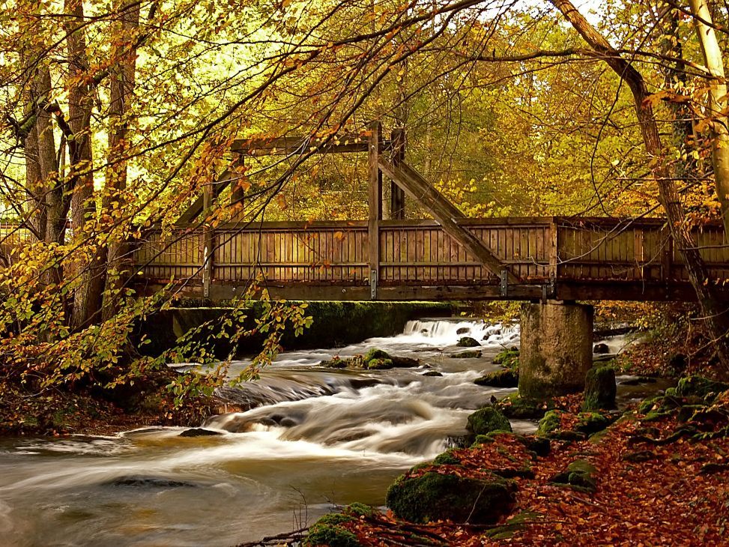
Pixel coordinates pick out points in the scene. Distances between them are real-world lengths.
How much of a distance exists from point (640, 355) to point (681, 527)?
34.2 feet

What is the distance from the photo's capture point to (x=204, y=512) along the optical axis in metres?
8.45

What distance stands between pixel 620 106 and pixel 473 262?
611cm

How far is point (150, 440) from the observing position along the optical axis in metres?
11.6

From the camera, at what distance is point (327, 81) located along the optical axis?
572 centimetres

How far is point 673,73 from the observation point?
847 centimetres

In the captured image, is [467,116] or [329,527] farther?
[467,116]

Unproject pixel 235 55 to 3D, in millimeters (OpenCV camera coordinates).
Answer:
(-3037, -5129, 18039)

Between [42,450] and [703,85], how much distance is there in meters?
9.54

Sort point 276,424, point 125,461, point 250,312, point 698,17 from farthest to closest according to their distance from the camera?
1. point 250,312
2. point 276,424
3. point 125,461
4. point 698,17

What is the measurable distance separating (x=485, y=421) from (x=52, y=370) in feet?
23.7

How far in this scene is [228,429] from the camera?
12.6 meters

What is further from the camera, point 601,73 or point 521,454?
point 521,454

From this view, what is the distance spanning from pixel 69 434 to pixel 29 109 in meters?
4.86

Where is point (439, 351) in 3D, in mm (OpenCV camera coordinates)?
(2104, 2177, 21505)

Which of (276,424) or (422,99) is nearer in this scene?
(276,424)

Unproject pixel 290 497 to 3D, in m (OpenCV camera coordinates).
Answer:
(-0.89, 2.68, 9.17)

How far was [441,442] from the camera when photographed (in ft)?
36.7

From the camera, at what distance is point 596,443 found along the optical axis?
957cm

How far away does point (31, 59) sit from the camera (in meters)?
6.50

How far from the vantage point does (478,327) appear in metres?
24.6

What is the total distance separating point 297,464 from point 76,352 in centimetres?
561

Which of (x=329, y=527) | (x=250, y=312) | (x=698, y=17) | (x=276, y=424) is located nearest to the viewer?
(x=698, y=17)
